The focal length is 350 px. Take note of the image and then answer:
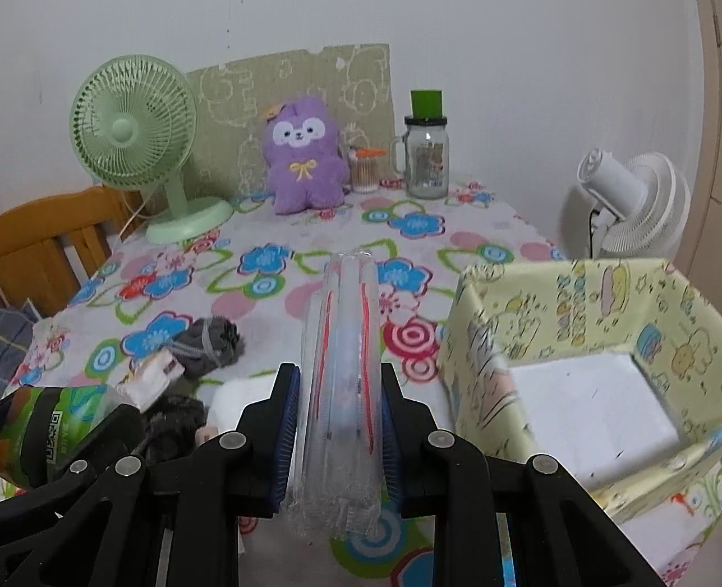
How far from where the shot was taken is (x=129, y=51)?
44.5 centimetres

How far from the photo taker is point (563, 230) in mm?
794

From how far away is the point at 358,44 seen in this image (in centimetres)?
52.6

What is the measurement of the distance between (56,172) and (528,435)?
951 mm

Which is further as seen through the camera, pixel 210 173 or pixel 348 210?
pixel 210 173

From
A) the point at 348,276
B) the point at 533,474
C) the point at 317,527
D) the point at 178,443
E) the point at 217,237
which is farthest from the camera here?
the point at 217,237

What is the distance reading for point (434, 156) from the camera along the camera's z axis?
523 mm

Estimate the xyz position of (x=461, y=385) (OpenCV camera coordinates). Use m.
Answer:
(0.059, 0.054, 0.191)

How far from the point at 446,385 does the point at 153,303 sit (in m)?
0.344

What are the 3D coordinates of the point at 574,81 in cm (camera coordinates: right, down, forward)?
(50.5, -48.0, 57.1)

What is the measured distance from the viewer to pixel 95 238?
2.065ft

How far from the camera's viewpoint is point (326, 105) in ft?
1.932

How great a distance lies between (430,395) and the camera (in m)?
0.249

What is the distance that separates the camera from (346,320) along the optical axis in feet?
0.384

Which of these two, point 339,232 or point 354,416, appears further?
point 339,232

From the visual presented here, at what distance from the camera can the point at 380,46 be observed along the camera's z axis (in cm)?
53.1

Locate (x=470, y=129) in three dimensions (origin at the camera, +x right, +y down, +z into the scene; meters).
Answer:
(0.234, -0.338, 0.637)

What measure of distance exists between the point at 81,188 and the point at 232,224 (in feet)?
1.469

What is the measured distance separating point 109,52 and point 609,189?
42.09 inches

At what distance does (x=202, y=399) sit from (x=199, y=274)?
21.8 cm

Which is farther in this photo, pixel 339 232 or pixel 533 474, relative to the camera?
pixel 339 232

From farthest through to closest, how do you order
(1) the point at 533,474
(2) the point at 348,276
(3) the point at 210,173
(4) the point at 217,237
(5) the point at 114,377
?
(3) the point at 210,173
(4) the point at 217,237
(5) the point at 114,377
(2) the point at 348,276
(1) the point at 533,474

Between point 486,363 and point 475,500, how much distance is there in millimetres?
97
